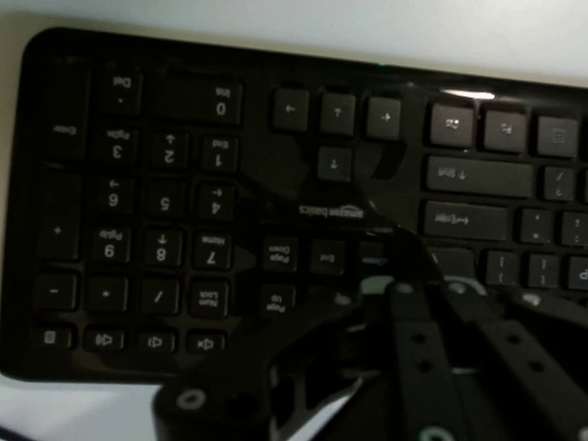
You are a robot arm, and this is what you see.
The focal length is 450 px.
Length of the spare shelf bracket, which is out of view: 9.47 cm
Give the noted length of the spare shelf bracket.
9.47 cm
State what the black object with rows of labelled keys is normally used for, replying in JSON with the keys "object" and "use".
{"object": "keyboard", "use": "typing text and entering commands on a computer"}
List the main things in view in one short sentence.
A black keyboard on a pale surface and a dark mechanical gripper are in view.
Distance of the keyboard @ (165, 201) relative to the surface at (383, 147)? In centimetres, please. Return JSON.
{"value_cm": 8.9}
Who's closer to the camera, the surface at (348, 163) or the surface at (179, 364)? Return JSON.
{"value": "surface at (179, 364)"}
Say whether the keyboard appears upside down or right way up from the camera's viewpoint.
The keyboard appears upside down, with its lettering inverted.
